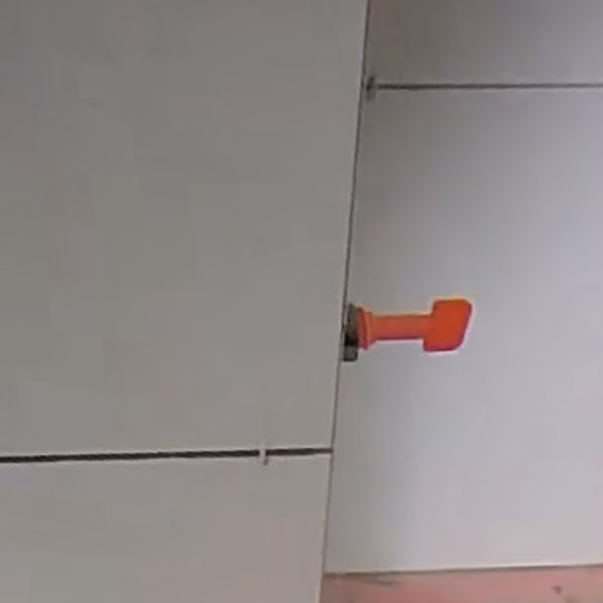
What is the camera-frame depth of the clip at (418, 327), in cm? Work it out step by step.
Edge pixels: (343, 332), (469, 325)
Physical size across the line of sight ≈ 4.5 cm
Size in the image = √((469 − 343)² + (332 − 325)²) = 126 px
Focal length ≈ 1040 px
Distance = focal length × physical size / size in the image = 1040 × 4.5 / 126 = 37.1 cm
